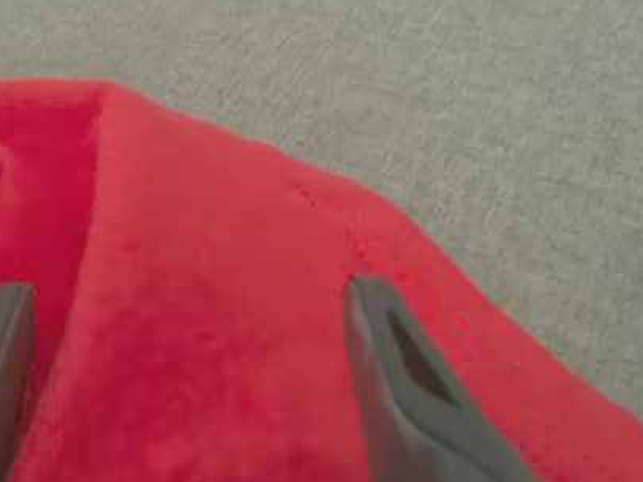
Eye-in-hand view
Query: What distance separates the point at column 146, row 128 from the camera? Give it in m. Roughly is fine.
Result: approx. 0.13 m
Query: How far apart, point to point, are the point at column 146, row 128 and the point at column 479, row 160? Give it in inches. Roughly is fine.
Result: approx. 3 in
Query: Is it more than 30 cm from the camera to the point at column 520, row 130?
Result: no
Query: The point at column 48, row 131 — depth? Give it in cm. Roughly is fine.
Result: approx. 13 cm
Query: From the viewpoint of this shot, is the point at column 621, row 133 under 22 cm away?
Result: yes
